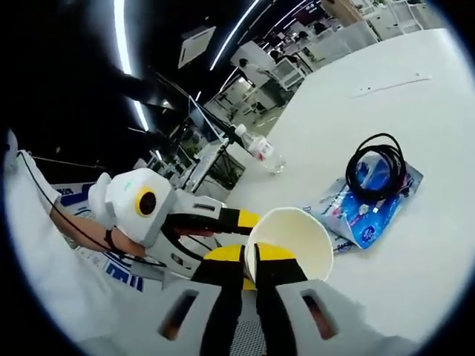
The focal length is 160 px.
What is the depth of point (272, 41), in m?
2.691
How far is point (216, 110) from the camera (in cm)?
500.3
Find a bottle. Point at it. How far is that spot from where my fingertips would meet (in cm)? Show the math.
Where the fingertips would meet: at (257, 237), depth ≈ 12.8 cm
Bottle: at (256, 144), depth ≈ 41.2 cm
Ahead = object depth - fingertip depth = 41.2 - 12.8 = 28.4 cm
Right of the fingertips ≈ 2.0 cm
Down from the fingertips ≈ -13.4 cm
Distance = √(ahead² + right² + down²) = √(28.4² + 2.0² + (-13.4)²) = 31.5 cm
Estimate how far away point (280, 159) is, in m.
0.449
